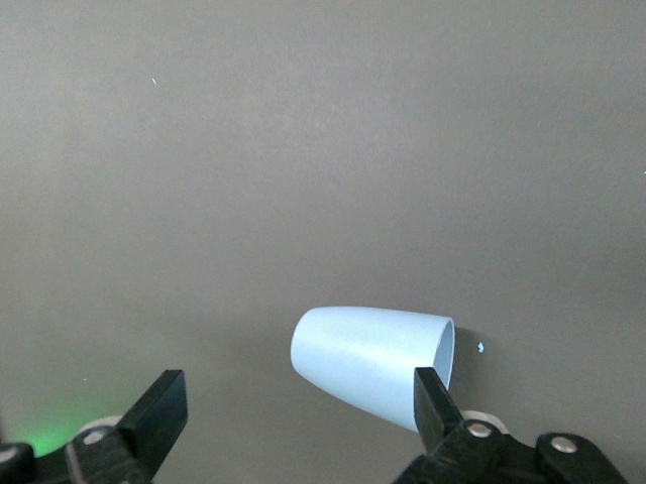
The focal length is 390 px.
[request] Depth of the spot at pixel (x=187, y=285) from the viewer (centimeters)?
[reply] 39.5 cm.
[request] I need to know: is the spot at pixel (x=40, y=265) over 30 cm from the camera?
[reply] Yes.
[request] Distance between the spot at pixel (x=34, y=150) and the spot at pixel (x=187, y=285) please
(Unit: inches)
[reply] 11.8 in.
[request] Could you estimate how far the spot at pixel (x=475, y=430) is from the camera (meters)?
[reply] 0.105 m.
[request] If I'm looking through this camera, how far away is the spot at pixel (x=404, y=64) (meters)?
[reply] 0.310 m.
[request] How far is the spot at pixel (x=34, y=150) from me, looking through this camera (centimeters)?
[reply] 49.6 cm.
